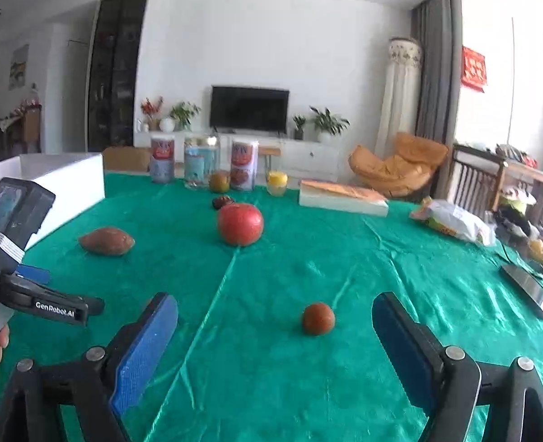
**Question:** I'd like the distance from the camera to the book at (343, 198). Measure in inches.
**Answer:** That's 23.9 in.

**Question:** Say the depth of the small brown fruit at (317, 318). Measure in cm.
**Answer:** It's about 24.8 cm away.

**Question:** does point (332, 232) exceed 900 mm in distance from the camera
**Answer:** No

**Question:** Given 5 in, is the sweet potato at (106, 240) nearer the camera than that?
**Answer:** No

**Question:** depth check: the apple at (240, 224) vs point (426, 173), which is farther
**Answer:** Point (426, 173) is more distant.

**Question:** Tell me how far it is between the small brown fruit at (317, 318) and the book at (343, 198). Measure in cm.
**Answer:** Roughly 40.3 cm in a straight line.

